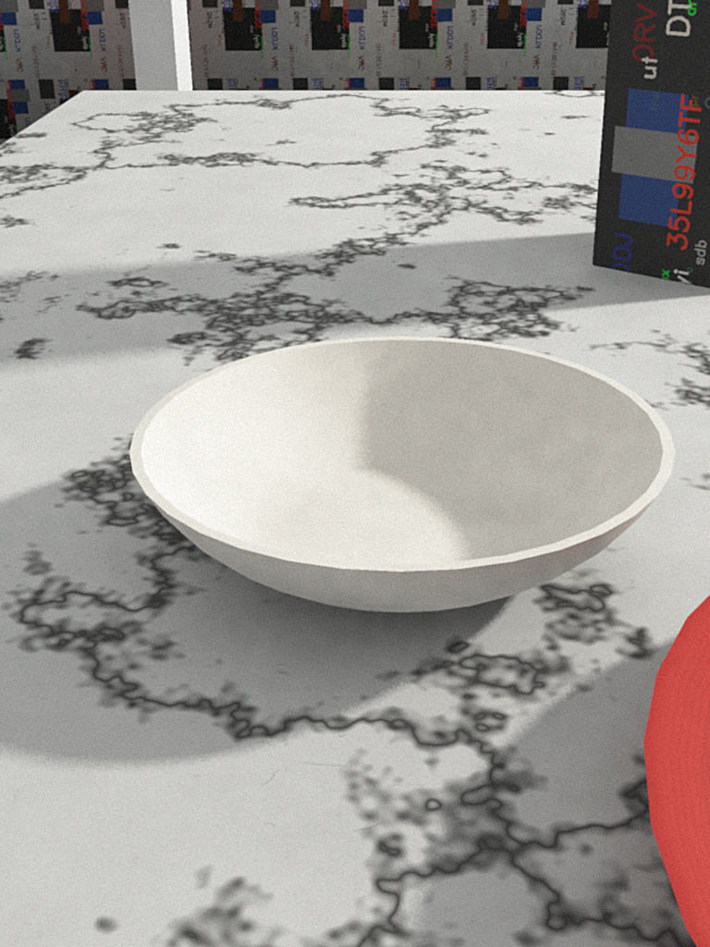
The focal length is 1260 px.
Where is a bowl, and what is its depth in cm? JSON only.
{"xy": [402, 469], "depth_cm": 38.7}
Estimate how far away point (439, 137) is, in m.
0.826
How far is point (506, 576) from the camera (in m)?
0.285
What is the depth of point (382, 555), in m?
0.341
